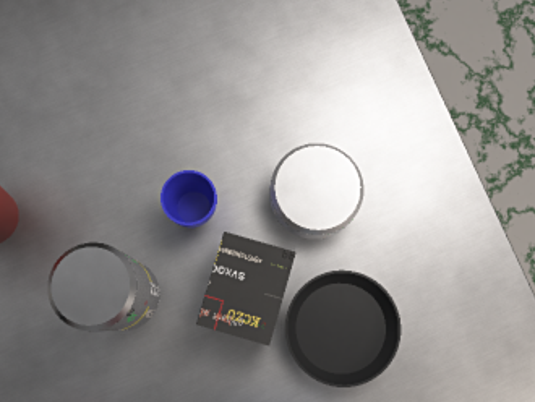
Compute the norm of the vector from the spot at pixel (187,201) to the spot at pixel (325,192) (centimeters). 13.1
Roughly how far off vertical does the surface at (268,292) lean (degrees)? 90
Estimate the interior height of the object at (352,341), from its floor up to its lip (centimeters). 1.5
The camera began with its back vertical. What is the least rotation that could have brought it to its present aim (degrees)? 78
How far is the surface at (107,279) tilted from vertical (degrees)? 90
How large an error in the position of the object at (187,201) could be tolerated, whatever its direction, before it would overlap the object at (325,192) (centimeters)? 4.9
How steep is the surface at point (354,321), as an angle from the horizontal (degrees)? 0
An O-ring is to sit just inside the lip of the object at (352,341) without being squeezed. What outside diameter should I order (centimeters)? 10.0
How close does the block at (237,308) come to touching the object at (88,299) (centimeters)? 4.3
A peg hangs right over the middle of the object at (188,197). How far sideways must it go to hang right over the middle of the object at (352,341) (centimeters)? 17.8
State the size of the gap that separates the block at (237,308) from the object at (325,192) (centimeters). 2.1
